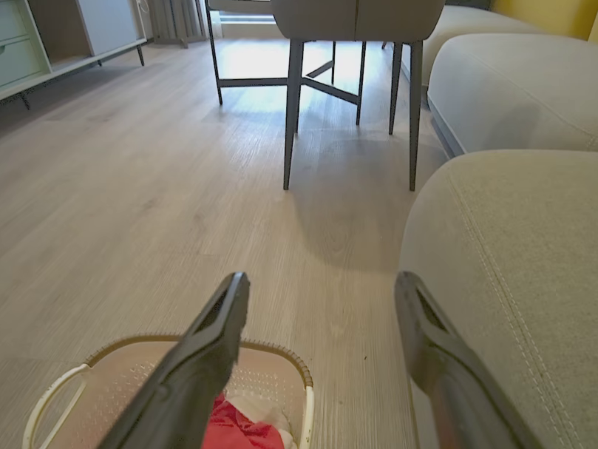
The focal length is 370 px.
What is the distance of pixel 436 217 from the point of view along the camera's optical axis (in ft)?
1.442

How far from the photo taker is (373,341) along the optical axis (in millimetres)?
644

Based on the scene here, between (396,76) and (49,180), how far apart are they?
4.147 feet

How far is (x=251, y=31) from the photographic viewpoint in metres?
3.251

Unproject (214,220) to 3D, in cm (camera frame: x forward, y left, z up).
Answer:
(98.6, 22.4, 1.2)

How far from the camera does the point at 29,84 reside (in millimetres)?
1618

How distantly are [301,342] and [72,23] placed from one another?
84.52 inches

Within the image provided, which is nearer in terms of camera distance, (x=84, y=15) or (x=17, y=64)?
(x=17, y=64)

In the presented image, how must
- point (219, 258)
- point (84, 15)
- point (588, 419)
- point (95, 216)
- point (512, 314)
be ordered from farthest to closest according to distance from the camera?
1. point (84, 15)
2. point (95, 216)
3. point (219, 258)
4. point (512, 314)
5. point (588, 419)

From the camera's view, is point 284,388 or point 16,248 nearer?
point 284,388

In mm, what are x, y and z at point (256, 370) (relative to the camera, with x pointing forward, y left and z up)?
(493, 57, -196)

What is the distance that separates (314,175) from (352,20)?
457mm

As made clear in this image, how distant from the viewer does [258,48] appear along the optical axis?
118.06 inches

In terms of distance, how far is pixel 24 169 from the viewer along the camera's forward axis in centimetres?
129.9

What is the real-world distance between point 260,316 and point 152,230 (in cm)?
42.8

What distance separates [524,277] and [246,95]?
1833mm

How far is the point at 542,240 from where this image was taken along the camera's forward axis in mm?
318

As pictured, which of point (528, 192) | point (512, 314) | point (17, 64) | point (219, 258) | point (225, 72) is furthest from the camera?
point (225, 72)

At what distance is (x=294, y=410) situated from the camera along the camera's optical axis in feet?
1.504

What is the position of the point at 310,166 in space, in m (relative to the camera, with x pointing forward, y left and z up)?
(1.218, -0.038, 0.194)

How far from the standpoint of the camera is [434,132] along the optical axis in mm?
1407

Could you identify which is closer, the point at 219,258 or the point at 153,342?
the point at 153,342

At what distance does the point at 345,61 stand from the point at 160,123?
1.229m
